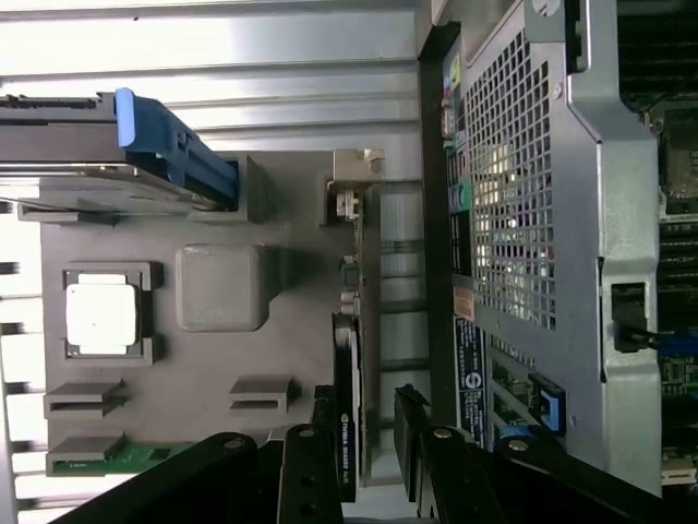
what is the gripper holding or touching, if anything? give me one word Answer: card
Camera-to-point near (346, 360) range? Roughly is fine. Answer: About 8 in
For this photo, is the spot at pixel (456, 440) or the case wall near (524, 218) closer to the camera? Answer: The spot at pixel (456, 440)
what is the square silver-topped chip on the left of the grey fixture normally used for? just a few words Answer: running a computer's instructions
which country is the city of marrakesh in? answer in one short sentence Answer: marrakesh is in morocco.
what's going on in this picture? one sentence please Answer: a dark two-fingered gripper is reaching down beside a grey fixture that holds computer parts, with an open metal computer case on the right.
